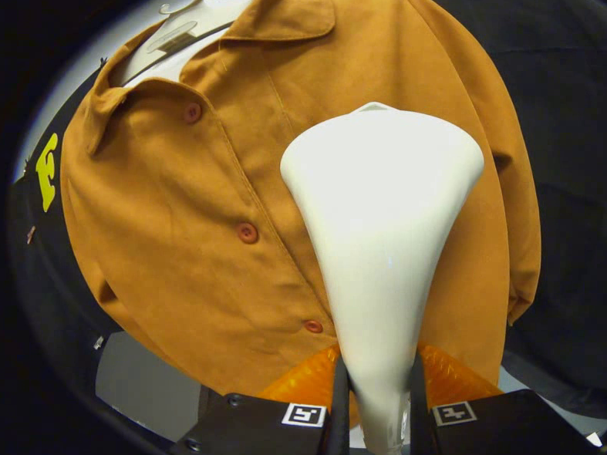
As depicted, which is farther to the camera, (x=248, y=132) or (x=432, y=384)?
(x=248, y=132)

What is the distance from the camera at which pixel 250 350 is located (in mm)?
209

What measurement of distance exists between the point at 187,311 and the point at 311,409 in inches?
6.86

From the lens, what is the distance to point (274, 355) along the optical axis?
209 mm

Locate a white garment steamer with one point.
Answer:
[383,203]

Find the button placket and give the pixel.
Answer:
(247, 233)

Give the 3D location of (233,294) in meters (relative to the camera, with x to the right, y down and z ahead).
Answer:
(-0.059, 0.060, 0.192)

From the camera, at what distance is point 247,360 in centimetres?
21.1

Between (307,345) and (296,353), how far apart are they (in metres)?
0.019

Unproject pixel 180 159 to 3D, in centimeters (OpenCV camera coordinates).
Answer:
(-9.1, -5.3, 15.7)

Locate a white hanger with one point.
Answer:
(186, 25)

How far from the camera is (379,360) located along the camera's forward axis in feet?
0.309

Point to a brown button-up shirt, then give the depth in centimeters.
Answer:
(190, 225), 17.7 centimeters

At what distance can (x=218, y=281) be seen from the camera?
0.628ft

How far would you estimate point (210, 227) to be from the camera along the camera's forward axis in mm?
175

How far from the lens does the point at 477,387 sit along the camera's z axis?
0.204 feet

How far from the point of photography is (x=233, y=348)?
8.20 inches

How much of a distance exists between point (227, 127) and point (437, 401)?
7.64 inches

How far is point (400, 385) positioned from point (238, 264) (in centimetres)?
13.7

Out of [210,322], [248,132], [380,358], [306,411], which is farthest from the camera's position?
[210,322]

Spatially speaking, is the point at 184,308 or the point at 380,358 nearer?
the point at 380,358
